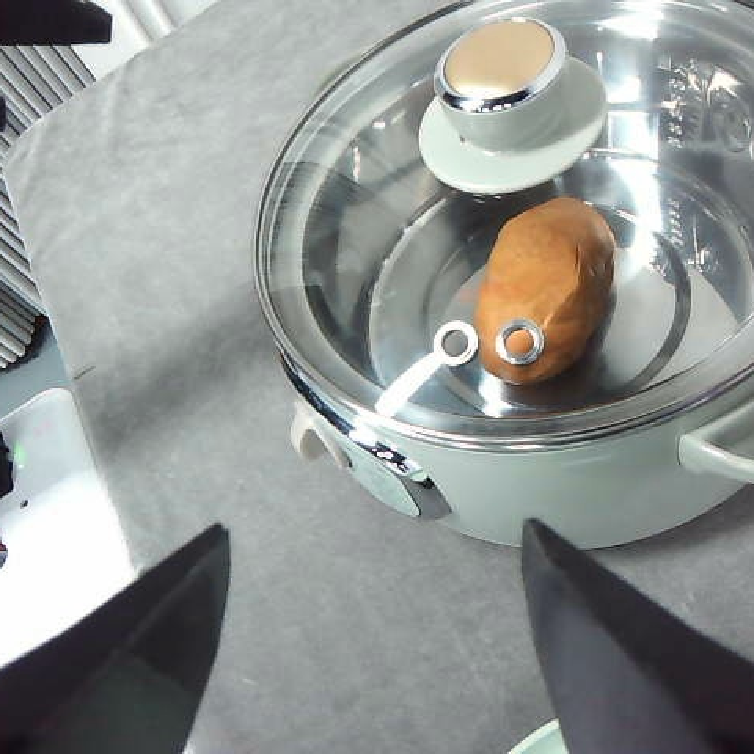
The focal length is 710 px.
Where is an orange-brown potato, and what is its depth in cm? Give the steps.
Pixel: (550, 270)
Edges: (522, 383), (568, 198)
Size in the image = √((568 − 522)² + (383 − 198)²) = 191 px
True size ≈ 8.9 cm
Depth = focal length × true size / size in the image = 710 × 8.9 / 191 = 33.1 cm
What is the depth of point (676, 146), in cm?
34.2
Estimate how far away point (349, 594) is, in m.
0.375
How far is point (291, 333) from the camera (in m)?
0.301
